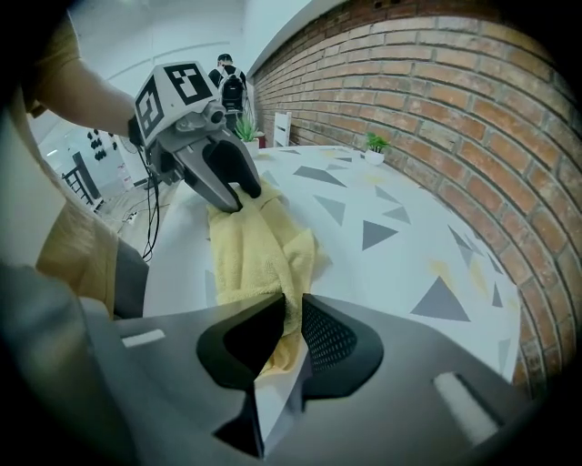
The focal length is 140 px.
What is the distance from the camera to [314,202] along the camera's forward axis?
21.3cm

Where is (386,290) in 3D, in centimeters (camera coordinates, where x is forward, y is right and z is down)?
(11.6, 9.5, 6.4)

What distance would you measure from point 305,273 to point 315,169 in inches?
10.22

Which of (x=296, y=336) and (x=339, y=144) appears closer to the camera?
(x=296, y=336)

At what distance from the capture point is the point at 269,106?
45.99 inches

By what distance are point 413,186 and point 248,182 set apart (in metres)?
0.424

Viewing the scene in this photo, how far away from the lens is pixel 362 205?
0.217 metres

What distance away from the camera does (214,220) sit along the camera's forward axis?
15.8 centimetres

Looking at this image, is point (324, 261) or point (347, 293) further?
point (324, 261)

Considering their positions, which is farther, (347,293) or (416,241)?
(416,241)

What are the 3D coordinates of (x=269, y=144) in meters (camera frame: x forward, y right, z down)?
(1.479, -0.283, -1.006)

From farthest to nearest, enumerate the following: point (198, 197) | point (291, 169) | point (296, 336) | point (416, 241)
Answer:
point (291, 169)
point (198, 197)
point (416, 241)
point (296, 336)

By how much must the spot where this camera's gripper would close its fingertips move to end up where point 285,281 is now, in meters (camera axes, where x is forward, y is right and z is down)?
(0.008, 0.000, -0.006)

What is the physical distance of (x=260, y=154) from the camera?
14.77 inches

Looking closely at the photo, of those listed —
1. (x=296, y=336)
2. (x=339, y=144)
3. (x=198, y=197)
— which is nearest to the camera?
(x=296, y=336)

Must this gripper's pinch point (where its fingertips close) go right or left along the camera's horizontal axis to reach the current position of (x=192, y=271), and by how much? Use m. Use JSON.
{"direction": "left", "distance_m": 0.099}

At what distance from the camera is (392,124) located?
0.315 meters

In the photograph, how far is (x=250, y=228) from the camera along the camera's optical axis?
0.149 meters

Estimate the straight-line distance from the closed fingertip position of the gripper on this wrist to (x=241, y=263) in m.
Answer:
0.051

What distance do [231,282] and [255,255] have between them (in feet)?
0.113

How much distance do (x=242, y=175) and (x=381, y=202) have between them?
0.810ft

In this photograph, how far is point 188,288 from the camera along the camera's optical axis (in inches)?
4.29

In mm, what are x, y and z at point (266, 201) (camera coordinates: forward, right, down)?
(192, -38, -38)

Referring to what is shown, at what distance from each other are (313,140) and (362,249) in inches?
31.33

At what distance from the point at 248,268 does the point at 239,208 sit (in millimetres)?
78

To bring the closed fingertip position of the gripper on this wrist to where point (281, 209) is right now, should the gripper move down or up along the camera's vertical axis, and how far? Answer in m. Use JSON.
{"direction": "up", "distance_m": 0.078}

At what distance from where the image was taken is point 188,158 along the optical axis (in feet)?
0.389
